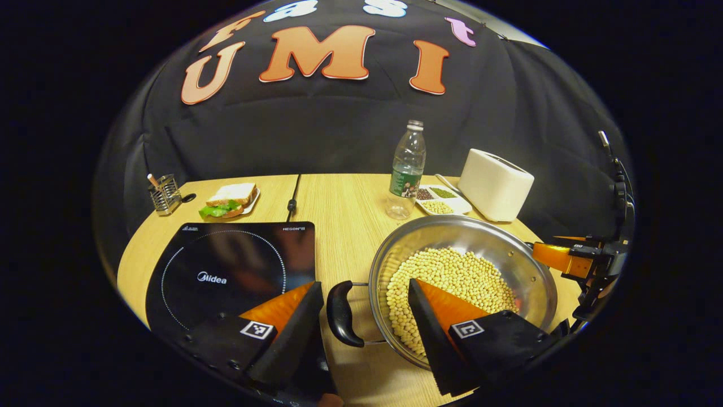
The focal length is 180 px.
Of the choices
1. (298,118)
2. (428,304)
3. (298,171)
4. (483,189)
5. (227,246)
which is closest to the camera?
(428,304)

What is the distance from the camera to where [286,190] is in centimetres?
46.4

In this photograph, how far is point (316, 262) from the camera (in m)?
0.262

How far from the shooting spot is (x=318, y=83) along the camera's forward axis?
0.437m

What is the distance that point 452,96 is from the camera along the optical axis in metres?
0.489

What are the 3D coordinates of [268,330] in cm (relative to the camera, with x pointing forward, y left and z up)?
(6.1, 4.7, -7.2)

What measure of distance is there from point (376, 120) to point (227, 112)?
20.83 inches

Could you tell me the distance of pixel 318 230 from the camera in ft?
1.085

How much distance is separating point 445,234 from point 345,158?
0.476 meters

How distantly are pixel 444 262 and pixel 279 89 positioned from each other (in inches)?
26.70

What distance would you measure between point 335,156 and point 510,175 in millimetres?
550

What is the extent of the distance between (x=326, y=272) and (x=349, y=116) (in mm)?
516

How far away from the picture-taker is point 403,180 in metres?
0.341

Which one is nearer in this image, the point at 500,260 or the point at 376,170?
the point at 500,260

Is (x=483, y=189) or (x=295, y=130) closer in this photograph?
(x=483, y=189)

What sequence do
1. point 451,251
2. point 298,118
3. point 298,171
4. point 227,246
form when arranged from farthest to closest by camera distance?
point 298,171 > point 298,118 > point 451,251 > point 227,246

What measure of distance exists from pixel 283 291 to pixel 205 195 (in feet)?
1.543

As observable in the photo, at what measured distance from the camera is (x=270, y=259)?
0.642 ft

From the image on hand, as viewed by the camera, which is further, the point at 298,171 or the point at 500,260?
the point at 298,171

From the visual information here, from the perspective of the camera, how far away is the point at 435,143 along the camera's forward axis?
0.627 m

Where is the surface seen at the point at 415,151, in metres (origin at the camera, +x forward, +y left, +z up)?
(0.314, -0.102, 0.113)

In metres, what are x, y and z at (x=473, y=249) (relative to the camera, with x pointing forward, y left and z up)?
(0.257, -0.193, -0.086)

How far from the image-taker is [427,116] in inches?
21.60
